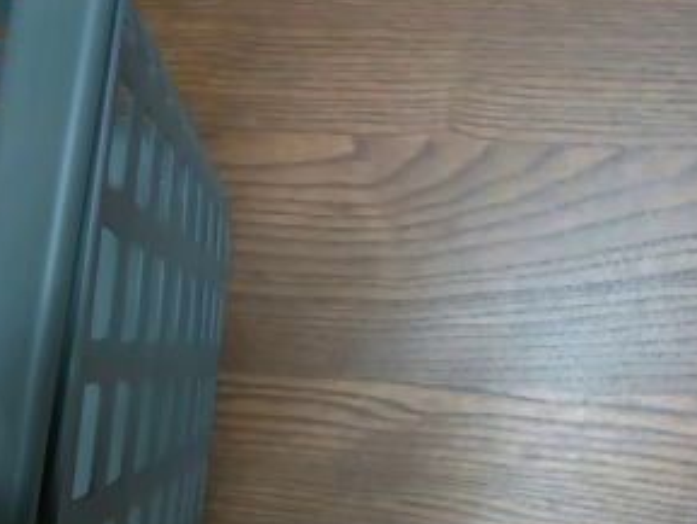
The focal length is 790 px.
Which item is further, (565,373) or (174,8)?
(174,8)

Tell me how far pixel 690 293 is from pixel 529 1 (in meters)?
0.164

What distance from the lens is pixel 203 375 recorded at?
1.087 ft

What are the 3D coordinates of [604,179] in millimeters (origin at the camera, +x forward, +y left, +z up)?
(382, -123, 39)

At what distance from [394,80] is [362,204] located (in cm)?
6.5

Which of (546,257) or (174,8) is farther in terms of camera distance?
(174,8)

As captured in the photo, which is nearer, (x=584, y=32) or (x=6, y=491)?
(x=6, y=491)

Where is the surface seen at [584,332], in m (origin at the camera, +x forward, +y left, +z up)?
(0.372, -0.112, -0.033)

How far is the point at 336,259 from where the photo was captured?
0.387 metres

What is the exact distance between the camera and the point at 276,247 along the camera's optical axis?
0.391 meters

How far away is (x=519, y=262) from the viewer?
380mm

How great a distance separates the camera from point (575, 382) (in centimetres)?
36.9

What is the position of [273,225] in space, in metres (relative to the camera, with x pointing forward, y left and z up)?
(0.392, 0.037, 0.018)

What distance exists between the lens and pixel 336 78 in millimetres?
401

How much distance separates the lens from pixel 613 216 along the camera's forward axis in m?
0.379

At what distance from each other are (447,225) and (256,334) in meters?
0.107

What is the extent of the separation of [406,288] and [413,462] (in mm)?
83

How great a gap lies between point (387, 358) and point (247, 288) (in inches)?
3.04

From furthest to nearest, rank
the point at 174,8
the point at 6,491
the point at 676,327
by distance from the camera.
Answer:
the point at 174,8 → the point at 676,327 → the point at 6,491

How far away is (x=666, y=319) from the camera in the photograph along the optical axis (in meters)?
0.370

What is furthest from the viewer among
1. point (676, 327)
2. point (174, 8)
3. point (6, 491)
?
point (174, 8)

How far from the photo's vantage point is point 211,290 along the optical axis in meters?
0.340

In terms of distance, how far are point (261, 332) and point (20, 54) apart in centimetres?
26.5
